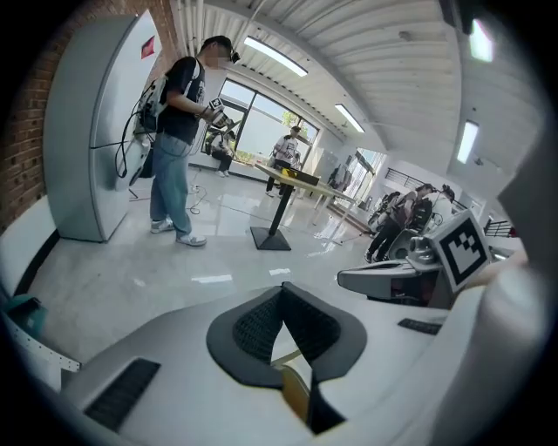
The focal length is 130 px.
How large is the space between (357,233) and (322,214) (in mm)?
1029

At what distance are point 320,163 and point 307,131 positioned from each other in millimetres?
1203

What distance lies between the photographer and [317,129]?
4069 millimetres

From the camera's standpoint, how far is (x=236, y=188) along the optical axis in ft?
8.45

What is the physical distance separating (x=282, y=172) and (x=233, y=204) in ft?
3.49

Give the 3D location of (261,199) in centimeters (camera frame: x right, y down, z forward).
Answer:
(-38.2, -45.8, 256.0)

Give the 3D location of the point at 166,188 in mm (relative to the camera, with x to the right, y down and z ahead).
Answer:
(-714, -212, 667)

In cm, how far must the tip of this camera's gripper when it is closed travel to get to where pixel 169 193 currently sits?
95.4

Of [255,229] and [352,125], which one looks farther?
[352,125]

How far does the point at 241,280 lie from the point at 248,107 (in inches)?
162.55

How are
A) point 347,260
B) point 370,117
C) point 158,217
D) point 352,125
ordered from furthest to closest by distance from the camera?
point 352,125, point 370,117, point 347,260, point 158,217

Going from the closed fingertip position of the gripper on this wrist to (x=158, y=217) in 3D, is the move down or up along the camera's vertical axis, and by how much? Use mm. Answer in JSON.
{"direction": "up", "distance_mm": 93}

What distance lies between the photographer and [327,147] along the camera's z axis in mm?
4382

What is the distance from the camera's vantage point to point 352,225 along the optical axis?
12.214ft

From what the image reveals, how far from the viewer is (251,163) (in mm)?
3744

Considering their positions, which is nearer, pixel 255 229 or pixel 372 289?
pixel 372 289

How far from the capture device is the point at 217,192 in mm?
2039

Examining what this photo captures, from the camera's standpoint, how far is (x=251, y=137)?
11.008 ft

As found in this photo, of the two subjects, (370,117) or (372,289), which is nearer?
(372,289)

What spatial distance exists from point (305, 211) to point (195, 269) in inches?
99.22

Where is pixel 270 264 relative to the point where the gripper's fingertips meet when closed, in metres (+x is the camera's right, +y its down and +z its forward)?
(-0.094, 0.317, 1.011)

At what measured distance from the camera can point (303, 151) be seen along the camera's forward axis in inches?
171.17

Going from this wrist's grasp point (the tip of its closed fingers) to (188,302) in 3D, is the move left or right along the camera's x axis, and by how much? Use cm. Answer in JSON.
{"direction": "left", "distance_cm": 52.2}

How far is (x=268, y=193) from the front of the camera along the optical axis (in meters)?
3.05

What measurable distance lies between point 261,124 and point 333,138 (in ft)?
9.00

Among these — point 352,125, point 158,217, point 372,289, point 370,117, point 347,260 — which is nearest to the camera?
point 372,289

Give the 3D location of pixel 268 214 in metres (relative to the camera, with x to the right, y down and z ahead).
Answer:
(-0.179, -0.116, 2.031)
